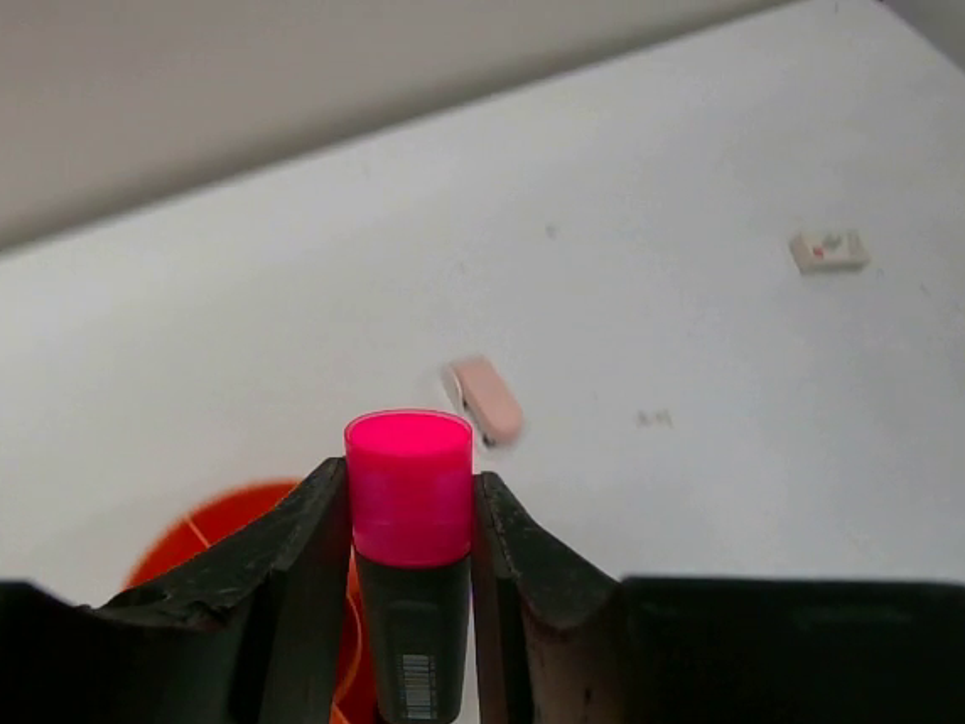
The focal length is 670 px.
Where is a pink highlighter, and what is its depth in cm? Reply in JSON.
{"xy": [409, 458], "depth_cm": 12.6}
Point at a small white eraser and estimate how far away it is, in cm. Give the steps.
Pixel: (820, 252)
Edge pixels: (794, 253), (864, 249)
Size in pixels = sqrt((864 - 794)^2 + (253 - 249)^2) = 70 px
Real size ≈ 5.7 cm
Distance from the camera = focal length * real size / size in pixels = 670 * 5.7 / 70 = 54.6 cm
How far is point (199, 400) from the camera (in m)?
0.420
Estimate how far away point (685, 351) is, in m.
0.482
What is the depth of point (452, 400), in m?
0.440
